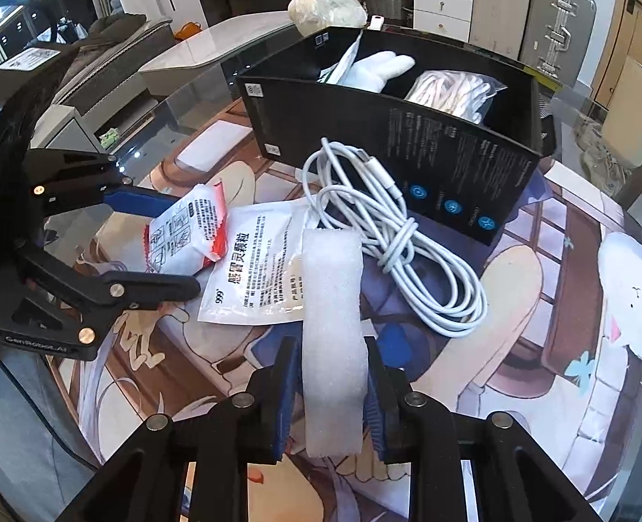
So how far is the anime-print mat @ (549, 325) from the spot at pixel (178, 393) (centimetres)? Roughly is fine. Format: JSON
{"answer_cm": 21}
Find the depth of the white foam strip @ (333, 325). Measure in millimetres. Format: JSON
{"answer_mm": 98}
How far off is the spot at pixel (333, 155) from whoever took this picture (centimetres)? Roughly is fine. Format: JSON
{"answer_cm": 14}
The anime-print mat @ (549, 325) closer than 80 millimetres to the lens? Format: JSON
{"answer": false}
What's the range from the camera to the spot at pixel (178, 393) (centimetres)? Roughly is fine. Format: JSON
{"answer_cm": 13}
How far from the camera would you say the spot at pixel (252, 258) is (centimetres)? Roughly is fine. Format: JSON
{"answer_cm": 16}
